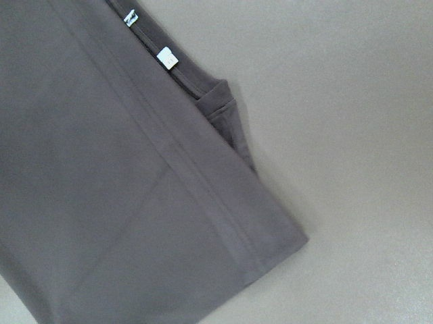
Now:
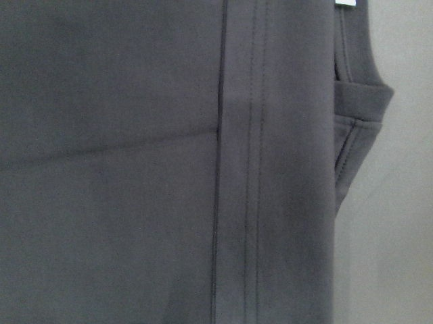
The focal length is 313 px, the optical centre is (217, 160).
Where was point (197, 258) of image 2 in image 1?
[118, 218]
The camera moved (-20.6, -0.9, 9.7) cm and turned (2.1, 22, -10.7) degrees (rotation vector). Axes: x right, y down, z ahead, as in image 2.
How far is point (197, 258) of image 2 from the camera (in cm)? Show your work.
Same point in image 1: (118, 218)
Lens distortion: small
Corrected for the turn = (118, 218) rotated by (-2.1, -22, 10.7) degrees = (-56, 208)
Parallax in x = -56 - 197 = -253 px
Pixels from centre = -56 - 217 = -273 px
Depth = (focal length * move right - pixels from centre * move ahead) / parallax = (313 * (-20.6) - (-273) * 9.7) / (-253) = (-6447.8 - (-2648.1)) / (-253) = -3799.7 / (-253) = 15.0 cm
